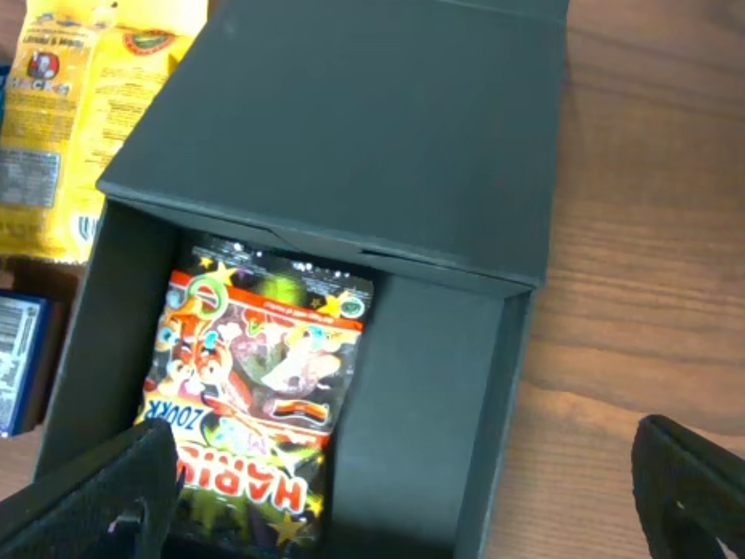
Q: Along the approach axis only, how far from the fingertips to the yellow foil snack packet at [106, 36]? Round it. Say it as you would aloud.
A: Ten inches
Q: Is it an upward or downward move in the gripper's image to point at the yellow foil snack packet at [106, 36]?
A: Up
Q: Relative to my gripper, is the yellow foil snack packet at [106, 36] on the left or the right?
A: Left
